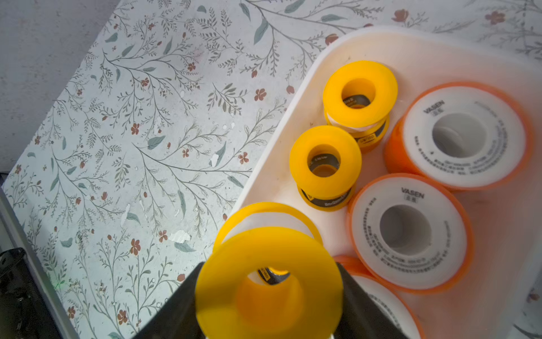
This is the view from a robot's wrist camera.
**Counting the orange spool at column 463, row 168 and the yellow sealing tape spool at column 296, row 308, how many lie further left in the image than the yellow sealing tape spool at column 296, row 308: none or one?
(a) none
(b) one**
(a)

**If someone looked at this image through the back of the sheet, on which side of the yellow sealing tape spool at column 296, row 308 would they see the orange spool at column 463, row 168, left or right?
(a) left
(b) right**
(a)

**At a constant speed, which of the orange spool at column 463, row 168 or the yellow sealing tape spool at column 296, row 308 would the camera reach later if heading straight for it?
(a) the yellow sealing tape spool
(b) the orange spool**
(b)

